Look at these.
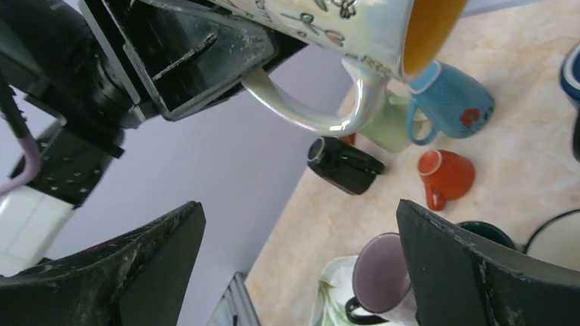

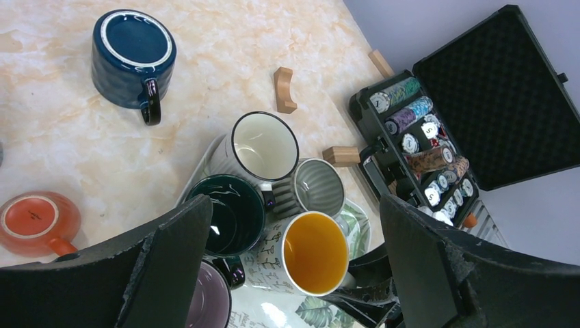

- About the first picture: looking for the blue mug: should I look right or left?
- right
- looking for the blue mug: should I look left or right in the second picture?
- left
